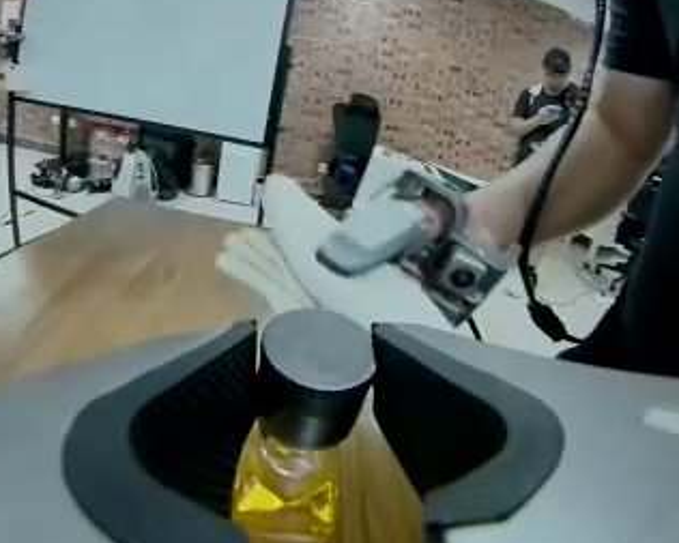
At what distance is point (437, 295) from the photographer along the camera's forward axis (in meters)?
0.246

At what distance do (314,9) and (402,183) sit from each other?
10.080 ft

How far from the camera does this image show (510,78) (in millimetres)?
2693

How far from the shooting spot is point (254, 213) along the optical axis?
8.686ft

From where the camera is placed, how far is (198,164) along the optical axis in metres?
2.569

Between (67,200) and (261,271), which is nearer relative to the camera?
(261,271)

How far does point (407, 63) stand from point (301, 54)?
101.8 cm

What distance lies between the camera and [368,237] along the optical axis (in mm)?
196

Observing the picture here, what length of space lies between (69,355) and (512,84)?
12.245ft

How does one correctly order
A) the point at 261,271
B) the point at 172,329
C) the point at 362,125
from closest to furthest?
the point at 261,271 < the point at 172,329 < the point at 362,125

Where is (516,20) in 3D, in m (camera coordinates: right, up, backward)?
(1.884, 2.387, -2.401)

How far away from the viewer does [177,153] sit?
2.419 m

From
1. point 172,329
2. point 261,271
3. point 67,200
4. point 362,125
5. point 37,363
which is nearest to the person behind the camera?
point 261,271

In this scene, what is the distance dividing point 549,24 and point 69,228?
4128 mm

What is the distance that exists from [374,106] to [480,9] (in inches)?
60.26

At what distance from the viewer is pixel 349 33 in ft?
7.946

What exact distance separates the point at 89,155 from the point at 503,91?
4.254 m

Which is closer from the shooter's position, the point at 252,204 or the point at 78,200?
the point at 78,200

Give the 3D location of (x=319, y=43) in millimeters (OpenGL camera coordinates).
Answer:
(-169, 2055, -2456)

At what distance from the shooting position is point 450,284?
242 mm

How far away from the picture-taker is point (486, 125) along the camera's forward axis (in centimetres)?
293.4

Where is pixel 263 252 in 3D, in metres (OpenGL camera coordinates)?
(-0.044, 0.010, -0.188)

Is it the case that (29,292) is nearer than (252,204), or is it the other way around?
(29,292)
